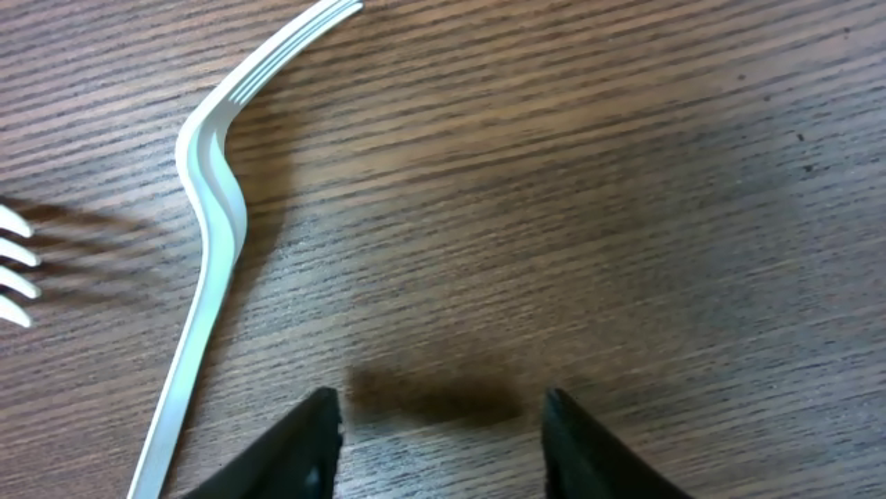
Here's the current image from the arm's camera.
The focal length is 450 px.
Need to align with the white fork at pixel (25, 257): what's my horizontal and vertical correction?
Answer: Left 9.5 cm, then up 2.6 cm.
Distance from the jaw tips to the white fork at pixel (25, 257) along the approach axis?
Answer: Approx. 2.0 cm.
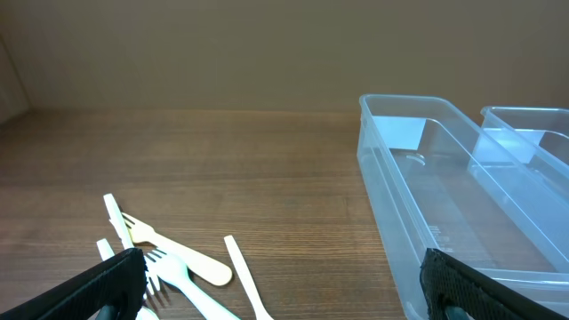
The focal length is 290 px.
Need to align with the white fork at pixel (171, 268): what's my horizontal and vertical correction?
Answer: Left 10.6 cm, then down 13.6 cm.
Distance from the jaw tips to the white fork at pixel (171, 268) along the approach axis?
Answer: Approx. 12.6 cm.
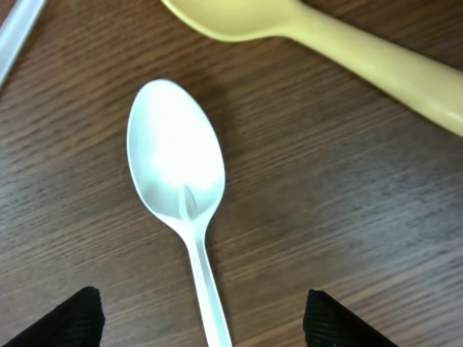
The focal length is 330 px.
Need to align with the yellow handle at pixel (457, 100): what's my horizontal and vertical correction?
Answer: Right 10.8 cm, then up 4.5 cm.
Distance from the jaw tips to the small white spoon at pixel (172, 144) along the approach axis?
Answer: Approx. 5.9 cm.
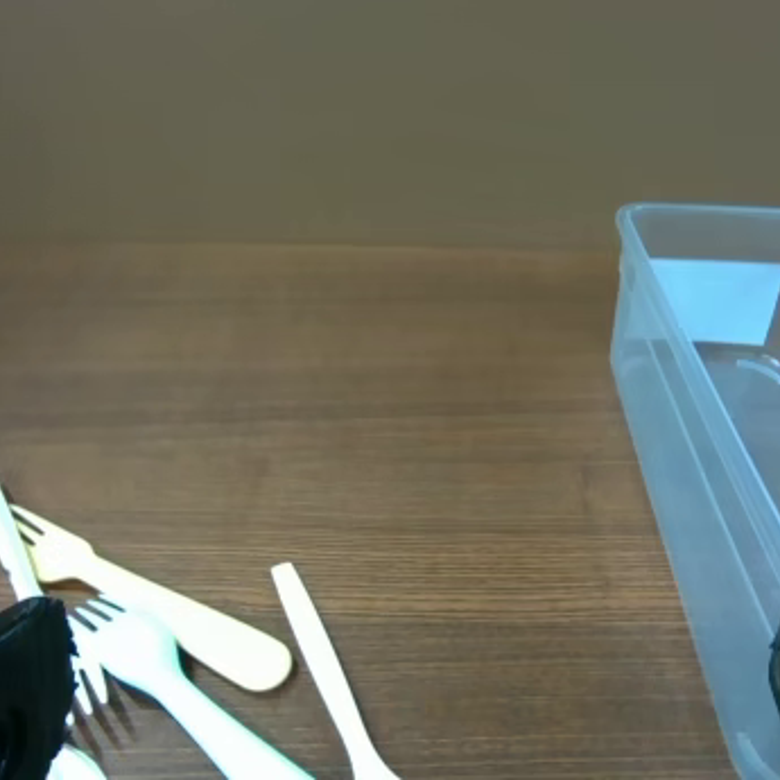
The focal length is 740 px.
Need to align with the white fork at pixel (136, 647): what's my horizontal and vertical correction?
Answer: Left 10.5 cm, then down 13.5 cm.
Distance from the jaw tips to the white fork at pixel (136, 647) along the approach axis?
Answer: Approx. 12.5 cm.
